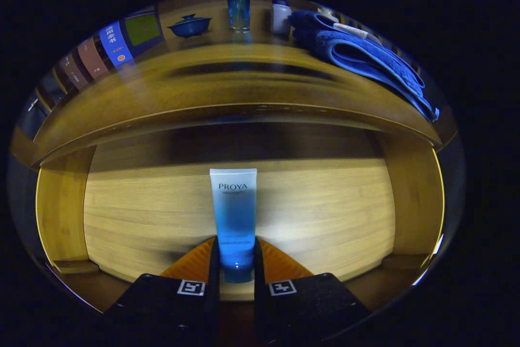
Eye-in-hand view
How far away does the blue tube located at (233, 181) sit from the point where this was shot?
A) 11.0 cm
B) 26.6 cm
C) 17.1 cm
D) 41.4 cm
A
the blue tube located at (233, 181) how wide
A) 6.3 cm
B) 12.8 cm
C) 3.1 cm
C
